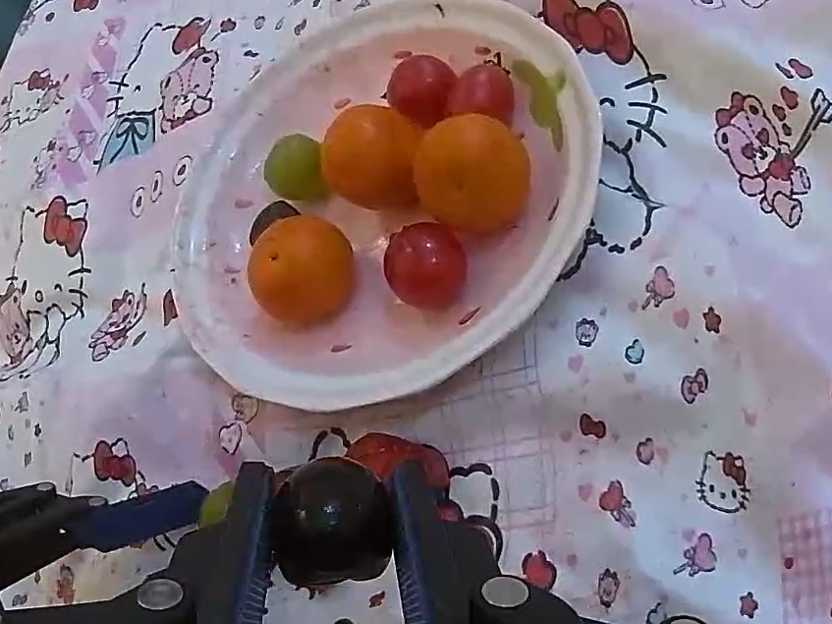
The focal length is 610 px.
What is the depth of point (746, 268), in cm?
15.2
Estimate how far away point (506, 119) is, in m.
0.226
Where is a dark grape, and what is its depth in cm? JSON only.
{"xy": [327, 520], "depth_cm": 10.9}
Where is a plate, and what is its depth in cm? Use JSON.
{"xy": [220, 352], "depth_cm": 24.7}
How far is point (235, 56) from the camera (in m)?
0.334
